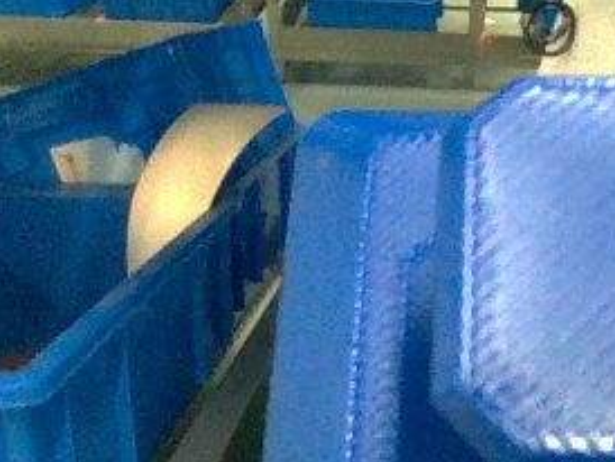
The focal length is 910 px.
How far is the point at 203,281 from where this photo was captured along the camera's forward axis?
896 millimetres

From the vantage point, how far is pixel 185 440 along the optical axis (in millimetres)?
764

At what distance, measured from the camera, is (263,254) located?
3.898 ft

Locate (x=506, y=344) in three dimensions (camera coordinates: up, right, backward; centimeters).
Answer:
(-0.7, 1.2, -5.6)

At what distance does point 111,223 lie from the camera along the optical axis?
1.027m

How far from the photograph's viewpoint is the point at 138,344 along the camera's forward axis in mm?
709

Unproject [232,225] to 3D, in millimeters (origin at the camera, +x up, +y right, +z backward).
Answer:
(4, -80, -1051)

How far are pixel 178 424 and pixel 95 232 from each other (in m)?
0.276

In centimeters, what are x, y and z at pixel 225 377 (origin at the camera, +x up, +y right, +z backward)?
(-14.3, -7.7, -89.4)

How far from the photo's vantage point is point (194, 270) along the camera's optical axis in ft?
2.863

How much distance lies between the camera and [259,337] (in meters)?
0.993

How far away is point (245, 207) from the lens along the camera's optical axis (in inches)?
43.87

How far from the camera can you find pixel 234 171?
1.062 m
